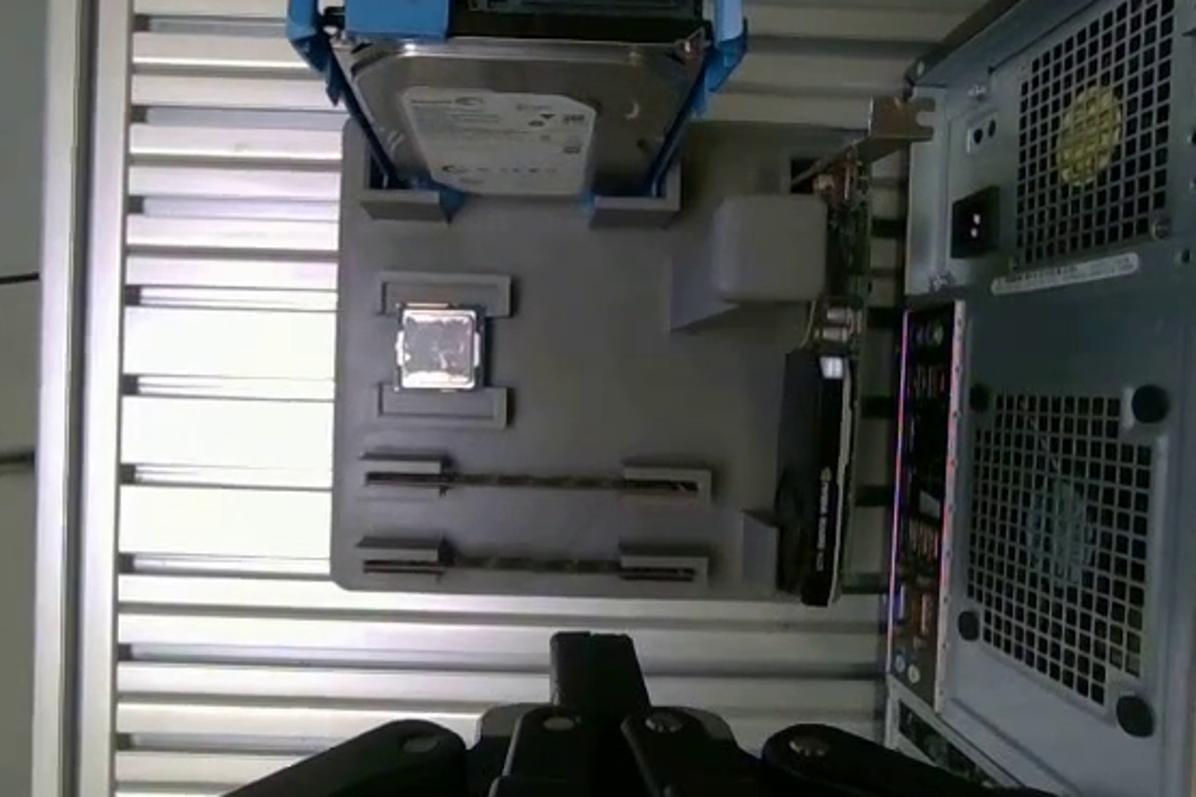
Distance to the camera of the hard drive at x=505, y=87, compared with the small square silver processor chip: closer.
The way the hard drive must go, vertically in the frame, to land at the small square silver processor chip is down.
